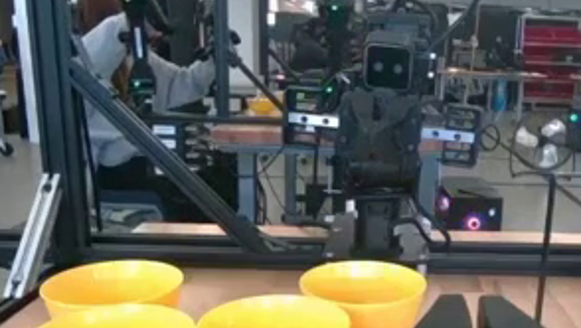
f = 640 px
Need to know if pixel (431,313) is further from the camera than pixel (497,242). nope
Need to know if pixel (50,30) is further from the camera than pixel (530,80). nope
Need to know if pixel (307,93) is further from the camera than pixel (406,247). nope
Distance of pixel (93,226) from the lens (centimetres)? 91.7
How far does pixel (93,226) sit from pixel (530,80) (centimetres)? 383.6
